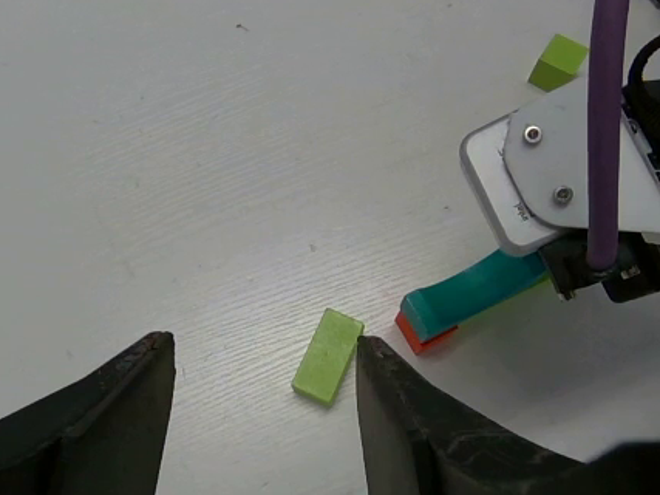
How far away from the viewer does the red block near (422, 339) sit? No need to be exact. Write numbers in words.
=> thirty-three centimetres
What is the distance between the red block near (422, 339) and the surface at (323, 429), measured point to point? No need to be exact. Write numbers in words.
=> eight centimetres
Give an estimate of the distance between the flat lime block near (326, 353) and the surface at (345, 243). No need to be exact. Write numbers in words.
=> eight centimetres
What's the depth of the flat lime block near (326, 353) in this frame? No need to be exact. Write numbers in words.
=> thirty-five centimetres
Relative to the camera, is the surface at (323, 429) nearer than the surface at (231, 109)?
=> yes
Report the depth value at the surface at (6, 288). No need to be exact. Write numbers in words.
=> thirty-eight centimetres
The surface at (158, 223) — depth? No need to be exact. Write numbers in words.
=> forty centimetres
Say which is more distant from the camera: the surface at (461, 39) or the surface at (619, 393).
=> the surface at (461, 39)
